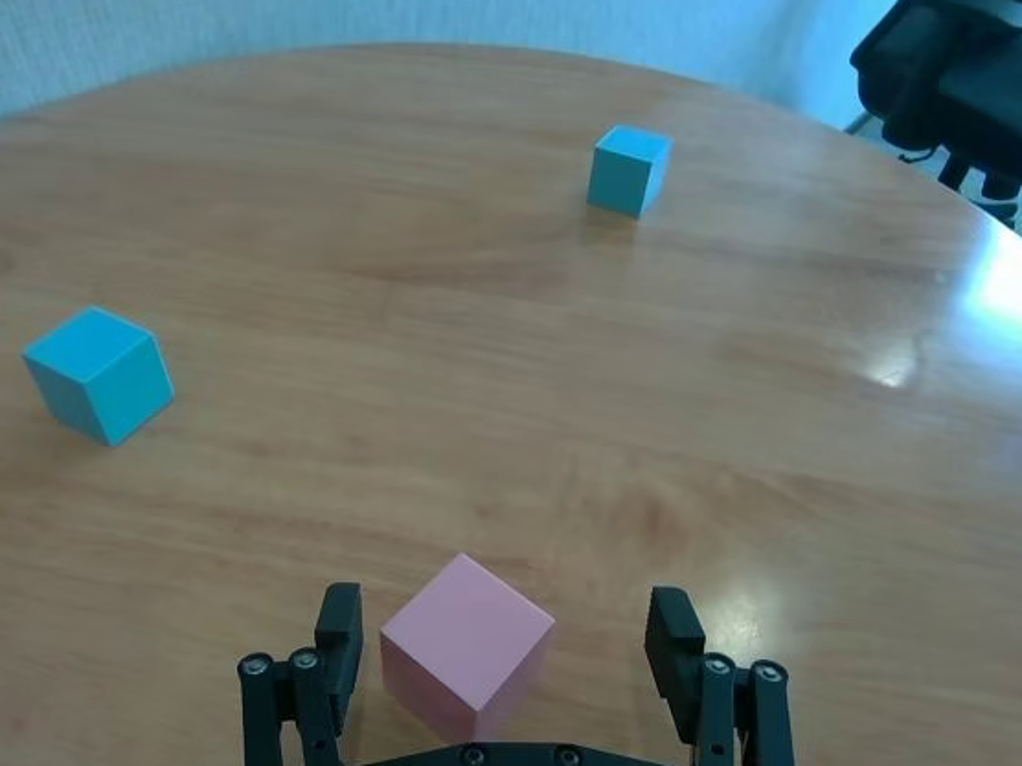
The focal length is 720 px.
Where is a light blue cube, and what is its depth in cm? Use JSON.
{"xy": [98, 371], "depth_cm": 22.8}
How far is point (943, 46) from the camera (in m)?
1.30
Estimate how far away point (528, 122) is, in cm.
44.0
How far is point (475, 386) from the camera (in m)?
0.27
